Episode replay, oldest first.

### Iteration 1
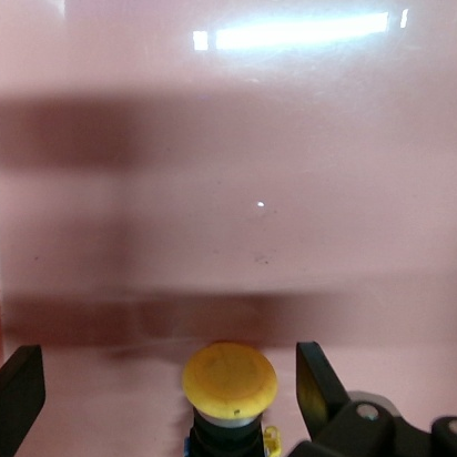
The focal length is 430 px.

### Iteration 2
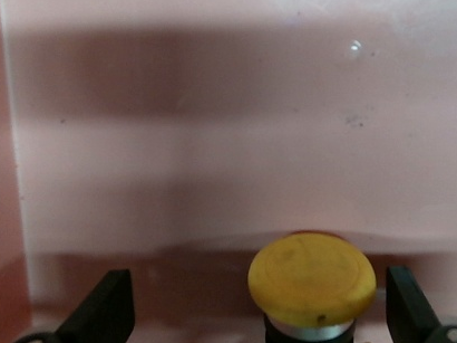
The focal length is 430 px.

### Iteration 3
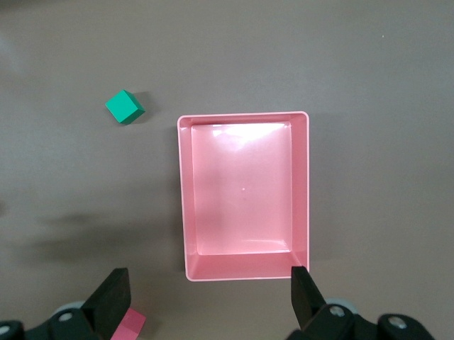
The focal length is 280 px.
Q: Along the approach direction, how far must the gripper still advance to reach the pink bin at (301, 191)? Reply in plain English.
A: The fingertips would draw level with the pink bin at (301, 191) after a forward move of 0.386 metres.
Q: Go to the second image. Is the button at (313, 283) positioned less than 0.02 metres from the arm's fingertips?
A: Nope
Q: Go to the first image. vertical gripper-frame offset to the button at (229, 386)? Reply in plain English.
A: For the arm to point straight at the button at (229, 386), its up/down shift in the gripper's own frame is 0.015 metres down.
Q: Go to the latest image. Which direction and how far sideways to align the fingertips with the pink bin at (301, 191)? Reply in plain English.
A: The sideways correction needed to align the end effector with the pink bin at (301, 191) is 0.161 metres to the right.
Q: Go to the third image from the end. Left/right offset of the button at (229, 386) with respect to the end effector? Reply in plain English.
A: The horizontal offset in the image from the tool tip to the button at (229, 386) is 0.023 metres to the right.
